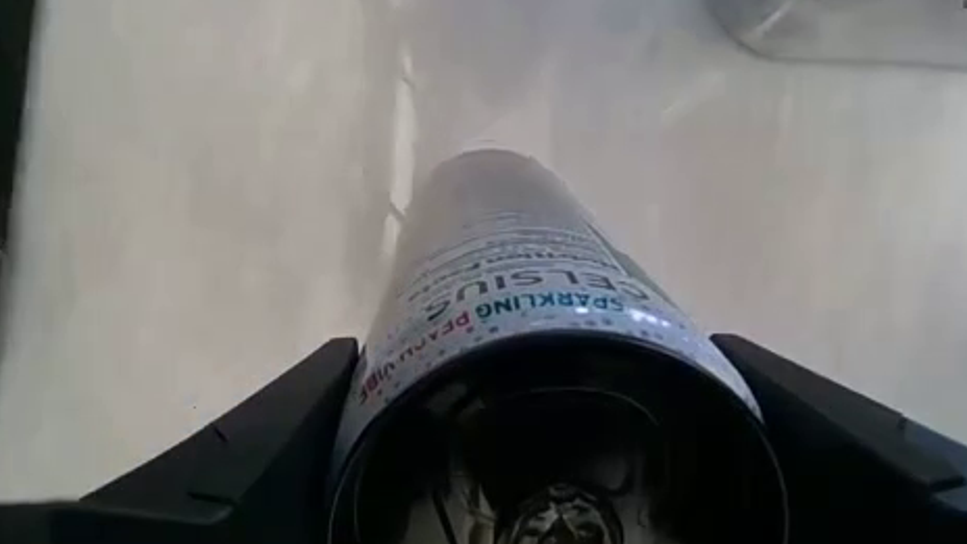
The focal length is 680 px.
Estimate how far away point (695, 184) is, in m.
0.26
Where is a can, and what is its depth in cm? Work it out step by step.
Position in the image: (557, 480)
Endpoints: (353, 387), (747, 387)
Size in pixels = 747 - 353 = 394 px
Physical size ~ 4.6 cm
Distance from the camera = focal length * physical size / size in pixels = 680 * 4.6 / 394 = 7.9 cm
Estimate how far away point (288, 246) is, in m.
0.26
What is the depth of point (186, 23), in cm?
26.2
